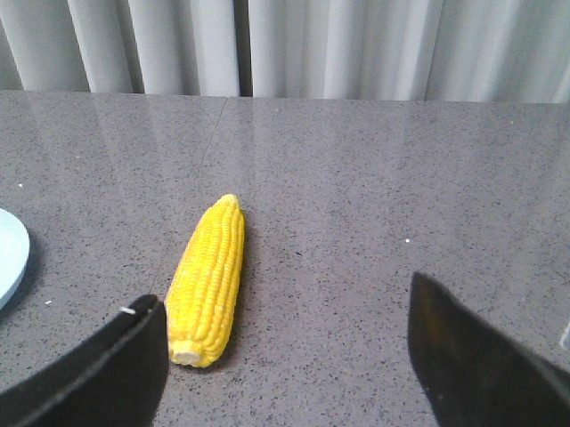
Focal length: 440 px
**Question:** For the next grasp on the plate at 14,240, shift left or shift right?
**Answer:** left

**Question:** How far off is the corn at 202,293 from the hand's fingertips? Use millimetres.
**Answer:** 201

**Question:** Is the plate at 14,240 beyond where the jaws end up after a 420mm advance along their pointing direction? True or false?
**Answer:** False

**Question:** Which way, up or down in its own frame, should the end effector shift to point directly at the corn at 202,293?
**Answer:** down

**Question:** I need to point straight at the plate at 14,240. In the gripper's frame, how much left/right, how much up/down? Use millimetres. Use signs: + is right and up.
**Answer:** [-246, -100]

